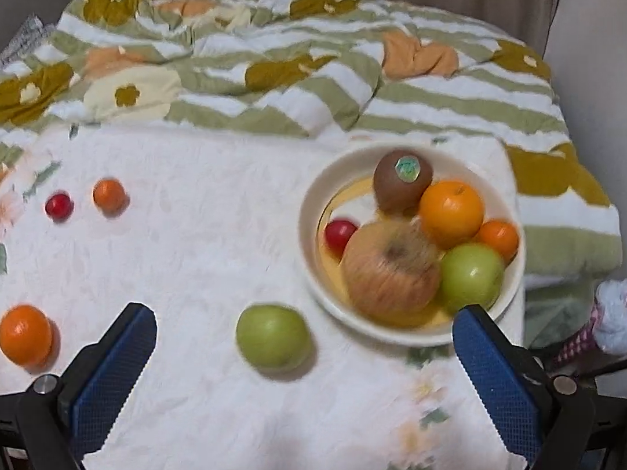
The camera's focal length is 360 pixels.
If the robot picked up the green apple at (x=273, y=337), it would carry it to the kiwi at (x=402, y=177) by moving it to the right in the frame.
In image terms, the vertical direction the green apple must move to reach the kiwi is up.
